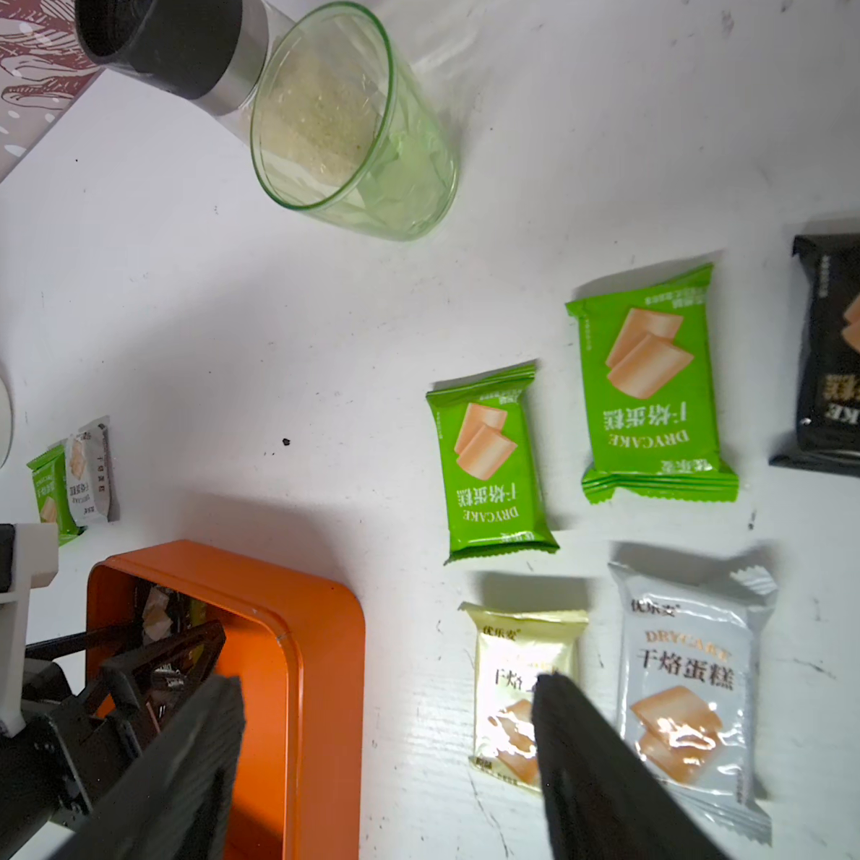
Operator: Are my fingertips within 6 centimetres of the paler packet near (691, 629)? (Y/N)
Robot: N.
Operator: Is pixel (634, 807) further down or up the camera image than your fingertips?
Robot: Down.
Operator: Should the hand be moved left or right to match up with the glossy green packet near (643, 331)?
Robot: right
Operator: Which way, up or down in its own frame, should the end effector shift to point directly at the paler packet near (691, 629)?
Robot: down
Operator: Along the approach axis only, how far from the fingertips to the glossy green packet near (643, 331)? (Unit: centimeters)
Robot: 12.2
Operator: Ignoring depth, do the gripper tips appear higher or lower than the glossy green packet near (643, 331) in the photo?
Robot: Lower.
